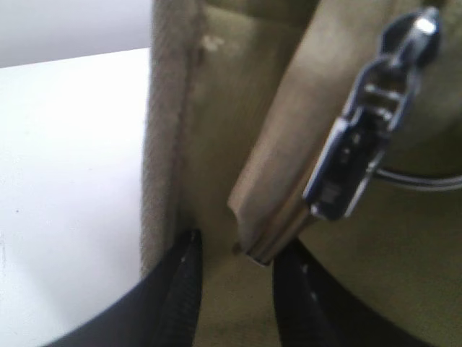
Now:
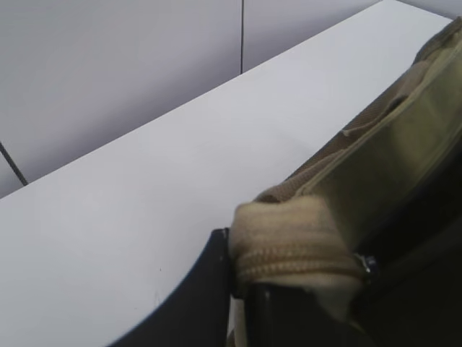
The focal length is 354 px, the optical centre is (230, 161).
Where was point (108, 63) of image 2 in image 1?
out of view
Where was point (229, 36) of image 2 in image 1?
out of view
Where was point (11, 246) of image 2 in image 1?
out of view
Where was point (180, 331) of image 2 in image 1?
on the gripper
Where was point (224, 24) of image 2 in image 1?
out of view
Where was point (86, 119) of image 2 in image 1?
out of view
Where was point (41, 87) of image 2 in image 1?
out of view
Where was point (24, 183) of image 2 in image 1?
out of view
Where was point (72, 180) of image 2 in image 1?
out of view
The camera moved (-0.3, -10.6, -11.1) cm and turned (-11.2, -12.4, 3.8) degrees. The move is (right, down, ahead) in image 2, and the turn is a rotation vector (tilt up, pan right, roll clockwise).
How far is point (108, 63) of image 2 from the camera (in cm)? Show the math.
In image 1: out of view, so can't triangulate
Depth ≈ 40.8 cm
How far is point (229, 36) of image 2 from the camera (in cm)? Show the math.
In image 1: out of view, so can't triangulate
Depth ≈ 52.0 cm
